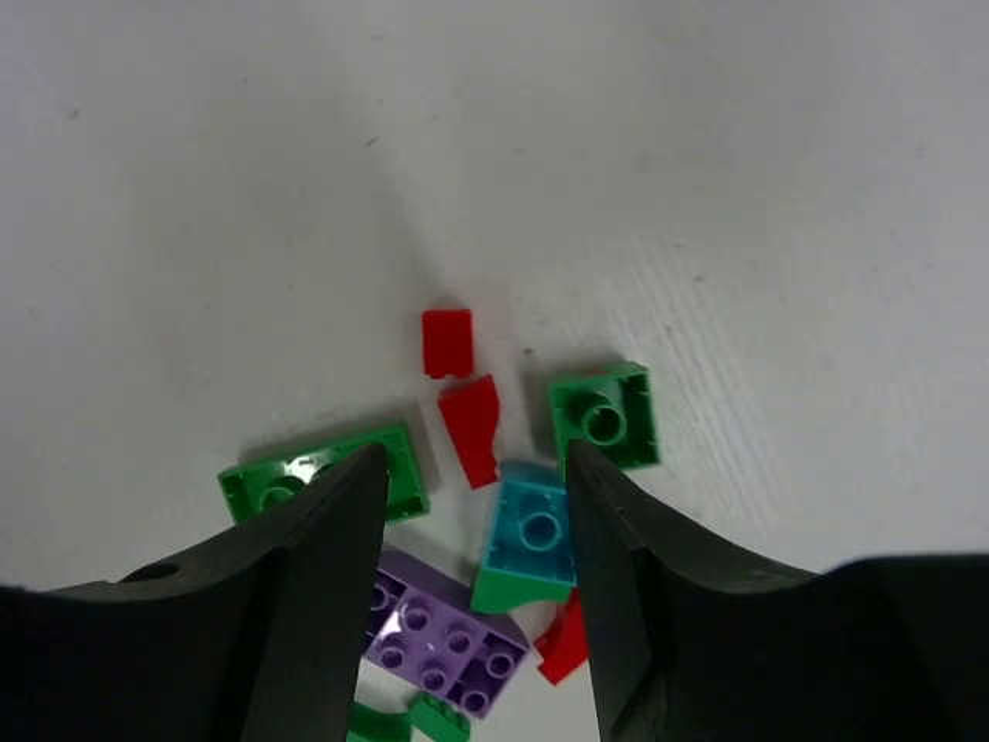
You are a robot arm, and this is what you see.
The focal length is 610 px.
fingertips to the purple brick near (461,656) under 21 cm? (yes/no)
Yes
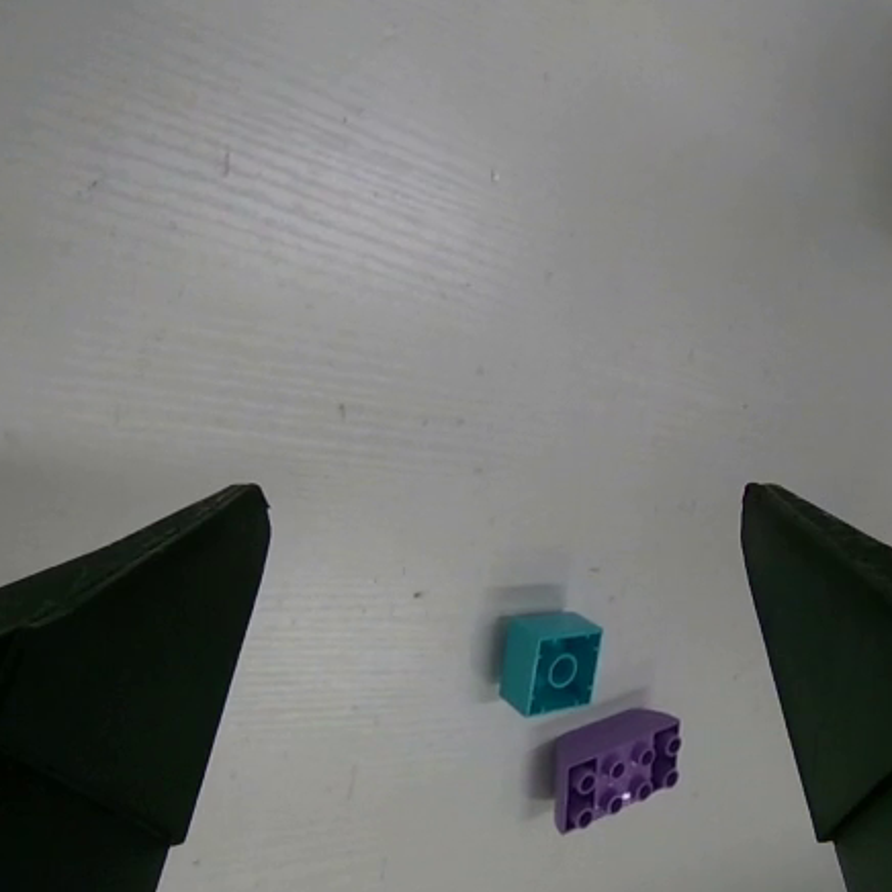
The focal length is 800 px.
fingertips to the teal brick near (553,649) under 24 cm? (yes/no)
Yes
